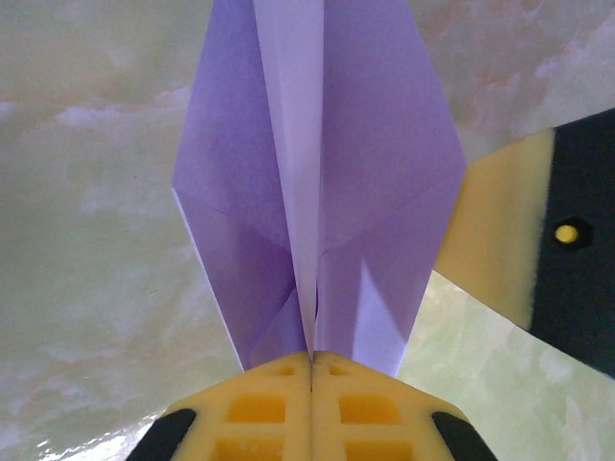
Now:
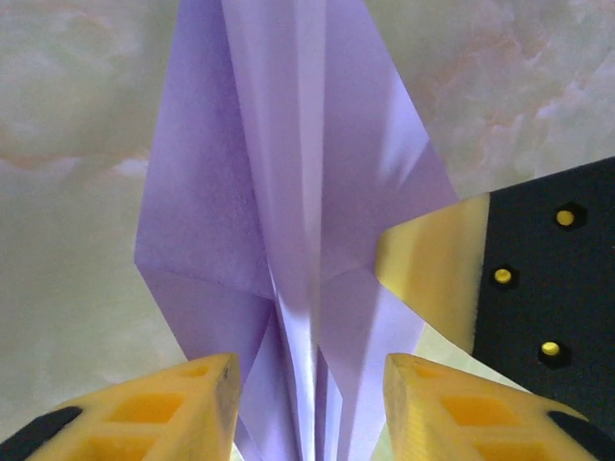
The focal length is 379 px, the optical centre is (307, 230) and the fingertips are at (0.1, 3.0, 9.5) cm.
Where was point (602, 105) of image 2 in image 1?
[604, 65]
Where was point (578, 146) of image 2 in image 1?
[577, 109]
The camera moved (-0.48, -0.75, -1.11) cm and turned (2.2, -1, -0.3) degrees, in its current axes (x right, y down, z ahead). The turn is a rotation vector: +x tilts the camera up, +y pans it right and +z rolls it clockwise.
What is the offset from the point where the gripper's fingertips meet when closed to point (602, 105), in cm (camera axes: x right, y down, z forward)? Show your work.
Match in image 1: (604, 65)
Lens distortion: small
With the camera's turn undone = (604, 65) rotated by (-2.2, 1, 0.3) degrees = (611, 81)
Disparity in y = 81 - 105 = -24 px
Pixels from centre = 81 - 230 = -149 px
Depth = (focal length * move down - pixels from centre * move ahead) / disparity = (379 * (-0.75) - (-149) * (-1.11)) / (-24) = (-284.25 - 165.39) / (-24) = -449.64 / (-24) = 18.7 cm
Right of the camera ~ 14.8 cm
Down from the camera ~ -6.3 cm
From the fingertips = (right, down, depth) - fingertips = (14.8, -6.3, 18.7) - (0.1, 3.0, 9.5) = (14.7, -9.3, 9.2) cm
Between the fingers? no
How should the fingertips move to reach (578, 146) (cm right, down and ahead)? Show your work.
Match in image 1: (577, 109)
Lens distortion: small
With the camera's turn undone = (577, 109) rotated by (-2.2, 1, 0.3) degrees = (585, 125)
Disparity in y = 125 - 146 = -21 px
Pixels from centre = 125 - 230 = -105 px
Depth = (focal length * move down - pixels from centre * move ahead) / disparity = (379 * (-0.75) - (-105) * (-1.11)) / (-21) = (-284.25 - 116.55) / (-21) = -400.8 / (-21) = 19.1 cm
Right of the camera ~ 13.8 cm
Down from the camera ~ -4.3 cm
From the fingertips = (right, down, depth) - fingertips = (13.8, -4.3, 19.1) - (0.1, 3.0, 9.5) = (13.7, -7.3, 9.6) cm
Between the fingers? no
